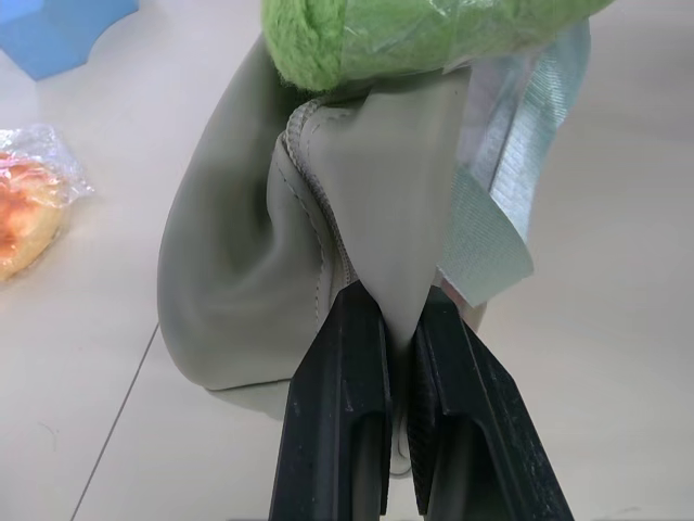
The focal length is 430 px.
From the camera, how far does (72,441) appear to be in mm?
227

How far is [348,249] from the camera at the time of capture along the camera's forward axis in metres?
0.080

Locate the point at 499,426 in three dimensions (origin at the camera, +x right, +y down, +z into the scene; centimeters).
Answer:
(2.1, 2.3, 5.9)

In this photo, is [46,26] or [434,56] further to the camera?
[46,26]

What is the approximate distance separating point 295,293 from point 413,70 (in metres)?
0.057

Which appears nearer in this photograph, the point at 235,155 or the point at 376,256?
the point at 376,256

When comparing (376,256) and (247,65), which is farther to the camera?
(247,65)

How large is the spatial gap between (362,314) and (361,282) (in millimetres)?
12

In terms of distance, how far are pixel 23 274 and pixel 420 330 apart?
31.2 centimetres

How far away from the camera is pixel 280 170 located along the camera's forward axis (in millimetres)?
92

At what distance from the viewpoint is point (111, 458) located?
220mm

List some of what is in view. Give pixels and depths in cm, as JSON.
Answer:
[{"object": "plush keychain", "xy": [434, 33], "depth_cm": 7.0}]

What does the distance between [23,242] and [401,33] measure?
0.989ft

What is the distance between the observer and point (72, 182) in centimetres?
30.8

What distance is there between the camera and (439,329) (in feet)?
0.229

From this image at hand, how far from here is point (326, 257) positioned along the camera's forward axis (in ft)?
0.320

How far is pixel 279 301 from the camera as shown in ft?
0.349

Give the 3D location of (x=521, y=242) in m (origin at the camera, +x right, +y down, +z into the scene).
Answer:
(0.047, -0.006, 0.116)
